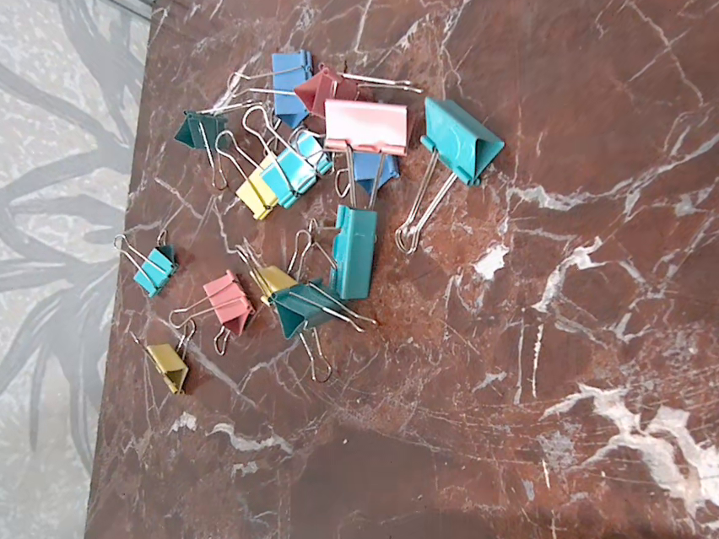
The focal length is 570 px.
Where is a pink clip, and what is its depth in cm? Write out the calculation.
Pixel: (364, 124)
Endpoints: (327, 123), (406, 130)
Size in pixels = √((406 - 327)² + (130 - 123)²) = 79 px
Actual size ≈ 4.9 cm
Distance = focal length × actual size / size in pixels = 570 × 4.9 / 79 = 35.4 cm
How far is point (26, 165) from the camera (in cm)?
66.1
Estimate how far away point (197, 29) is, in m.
0.596
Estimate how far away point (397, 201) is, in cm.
35.1
